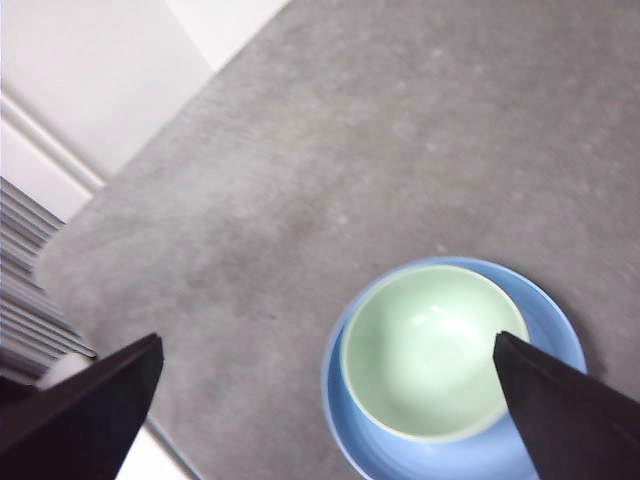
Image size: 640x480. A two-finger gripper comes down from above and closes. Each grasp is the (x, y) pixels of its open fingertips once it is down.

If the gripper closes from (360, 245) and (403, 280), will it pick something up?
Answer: No

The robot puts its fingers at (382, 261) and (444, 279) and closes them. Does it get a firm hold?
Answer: No

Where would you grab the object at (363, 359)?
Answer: [[341, 426], [401, 375]]

